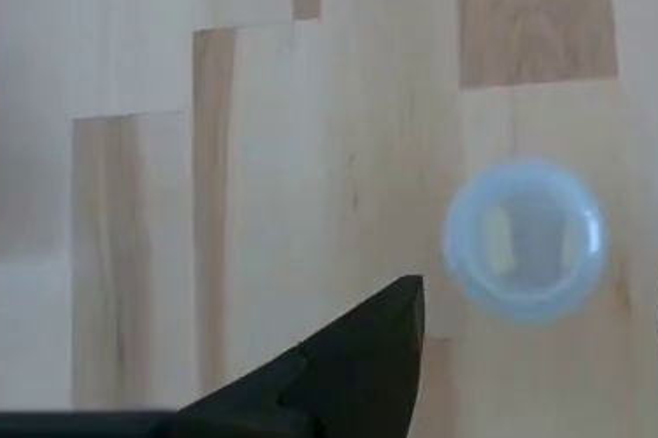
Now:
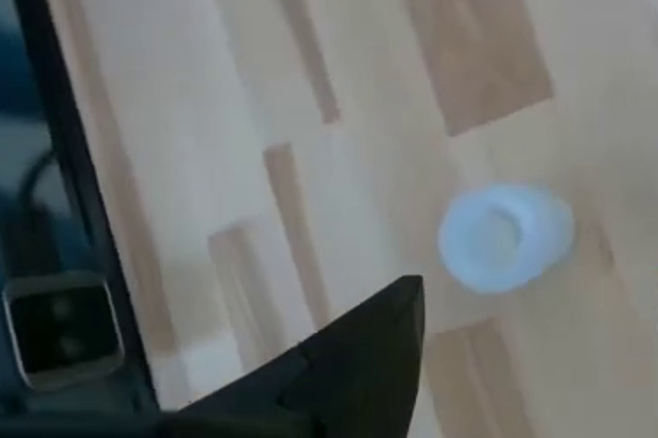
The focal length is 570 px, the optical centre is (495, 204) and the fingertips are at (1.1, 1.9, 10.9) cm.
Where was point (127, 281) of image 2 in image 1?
out of view
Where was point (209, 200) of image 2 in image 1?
[93, 78]
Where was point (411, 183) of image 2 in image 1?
[391, 130]
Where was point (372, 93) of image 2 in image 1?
out of view
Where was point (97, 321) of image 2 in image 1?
out of view
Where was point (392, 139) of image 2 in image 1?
[382, 66]
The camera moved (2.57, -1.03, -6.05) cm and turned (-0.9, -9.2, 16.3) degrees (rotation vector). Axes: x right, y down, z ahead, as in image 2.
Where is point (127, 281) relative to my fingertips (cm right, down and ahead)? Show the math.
In image 1: out of view, so can't triangulate
Depth ≈ 28.2 cm
Right of the camera ≈ -18.4 cm
Down from the camera ≈ 3.9 cm
From the fingertips = (right, down, depth) − fingertips = (-18.4, 3.9, 28.2) − (1.1, 1.9, 10.9) = (-19.5, 2.0, 17.3) cm
Between the fingers? no
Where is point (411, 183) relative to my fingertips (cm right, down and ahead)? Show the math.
In image 1: (391, 130)
Lens distortion: small
Corrected for the turn = (391, 130) rotated by (0.9, 9.2, -16.3) degrees = (465, 141)
Shift in x = 465 − 411 = 54 px
Pixels from centre = 465 − 495 = -30 px
Depth = (focal length × move right − pixels from centre × move ahead) ÷ shift = (570 × 2.57 − (-30) × (-6.05)) ÷ 54 = (1464.9 − 181.5) ÷ 54 = 1283.4 ÷ 54 = 23.8 cm
Right of the camera = (x − centre x) × depth ÷ focal length = (411 − 495) × 23.8 ÷ 570 = -3.5 cm
Down from the camera = (y − centre y) × depth ÷ focal length = (183 − 204) × 23.8 ÷ 570 = -0.9 cm
From the fingertips = (right, down, depth) − fingertips = (-3.5, -0.9, 23.8) − (1.1, 1.9, 10.9) = (-4.6, -2.8, 12.9) cm
Between the fingers? no
